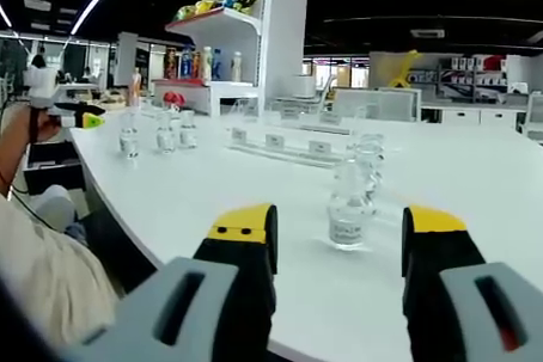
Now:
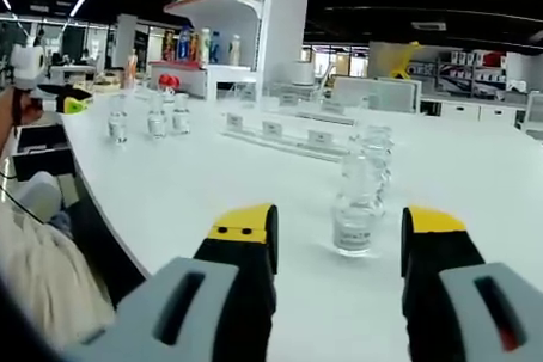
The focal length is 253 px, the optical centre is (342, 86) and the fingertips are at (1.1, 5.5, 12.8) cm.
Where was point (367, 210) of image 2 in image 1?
[359, 208]
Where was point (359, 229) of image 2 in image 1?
[350, 224]
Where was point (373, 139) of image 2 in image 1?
[367, 145]
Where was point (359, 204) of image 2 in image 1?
[352, 204]
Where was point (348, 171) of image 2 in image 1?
[339, 173]
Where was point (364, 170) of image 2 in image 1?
[353, 171]
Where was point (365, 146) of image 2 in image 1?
[358, 152]
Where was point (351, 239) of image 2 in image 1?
[344, 233]
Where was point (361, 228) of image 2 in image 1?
[352, 223]
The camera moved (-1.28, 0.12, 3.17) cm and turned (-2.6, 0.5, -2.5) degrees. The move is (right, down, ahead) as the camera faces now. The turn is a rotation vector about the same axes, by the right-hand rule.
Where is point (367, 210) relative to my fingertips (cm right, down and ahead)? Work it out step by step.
Match in image 1: (359, 208)
Lens distortion: too large to triangulate
Estimated depth ≈ 19.4 cm
Right of the camera ≈ 2.1 cm
Down from the camera ≈ 10.5 cm
Offset = (right, down, depth) - fingertips = (2.1, 10.5, 19.4) - (1.1, 5.5, 12.8) = (1.0, 5.0, 6.6) cm
Between the fingers? no
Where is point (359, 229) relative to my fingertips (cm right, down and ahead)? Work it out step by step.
Match in image 1: (350, 224)
Lens distortion: too large to triangulate
Estimated depth ≈ 18.7 cm
Right of the camera ≈ 1.4 cm
Down from the camera ≈ 12.1 cm
Offset = (right, down, depth) - fingertips = (1.4, 12.1, 18.7) - (1.1, 5.5, 12.8) = (0.3, 6.6, 5.9) cm
Between the fingers? no
